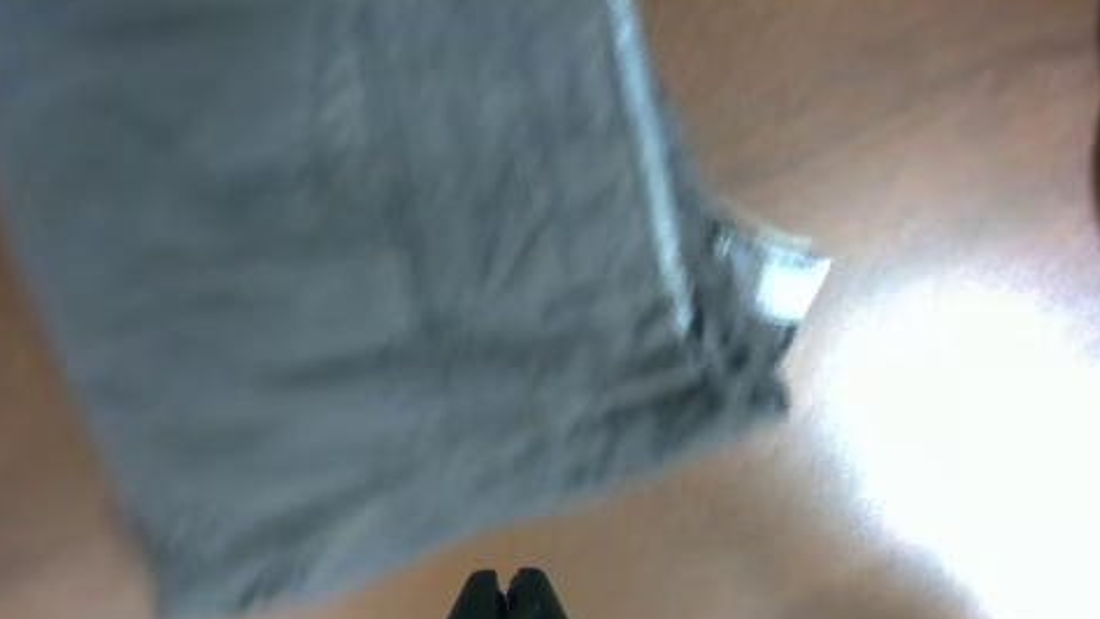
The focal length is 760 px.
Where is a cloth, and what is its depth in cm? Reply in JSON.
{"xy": [361, 224], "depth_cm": 29.8}
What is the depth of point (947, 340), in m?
0.348
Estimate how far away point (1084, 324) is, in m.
0.353
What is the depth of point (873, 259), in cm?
34.0
